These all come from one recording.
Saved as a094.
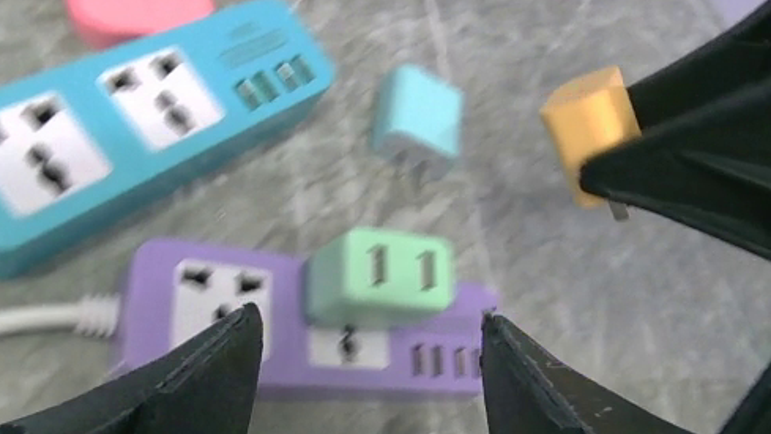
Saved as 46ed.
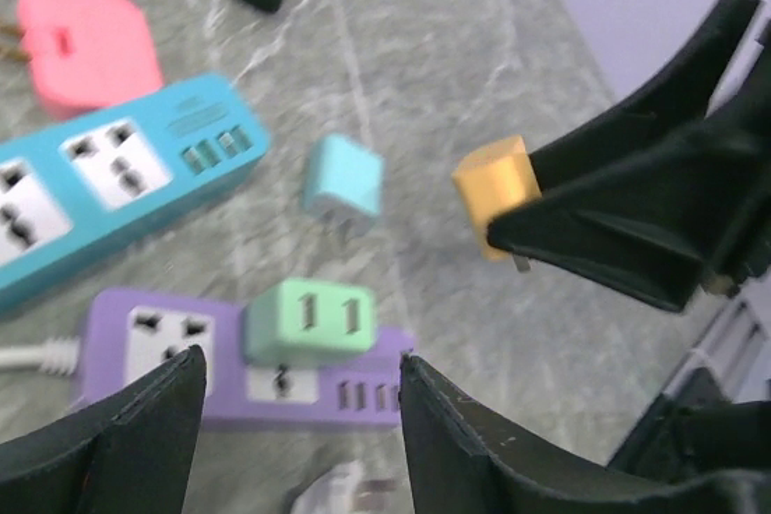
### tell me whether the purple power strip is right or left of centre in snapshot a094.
left

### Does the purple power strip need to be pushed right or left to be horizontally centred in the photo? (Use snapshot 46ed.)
right

